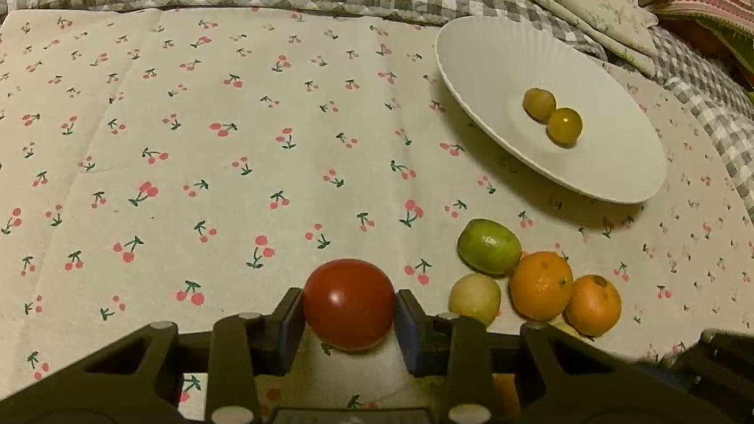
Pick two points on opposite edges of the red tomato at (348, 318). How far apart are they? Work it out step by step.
Real size ≈ 3.7 cm
Edges: (348, 259), (348, 352)
Apparent size = 352 − 259 = 93 px
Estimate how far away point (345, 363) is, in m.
0.171
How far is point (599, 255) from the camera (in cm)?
23.5
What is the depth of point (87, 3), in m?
0.295
